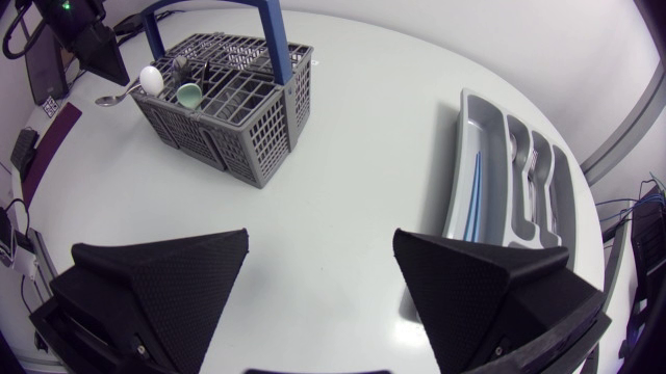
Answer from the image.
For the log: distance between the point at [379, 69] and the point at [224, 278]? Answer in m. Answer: 0.458 m.
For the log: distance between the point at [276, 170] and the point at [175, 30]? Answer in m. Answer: 0.692 m.
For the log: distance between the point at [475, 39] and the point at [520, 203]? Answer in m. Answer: 0.466 m.
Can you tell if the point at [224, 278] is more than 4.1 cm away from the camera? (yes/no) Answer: Yes.
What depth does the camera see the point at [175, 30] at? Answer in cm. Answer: 56.2 cm.
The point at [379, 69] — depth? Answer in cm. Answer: 43.0 cm.
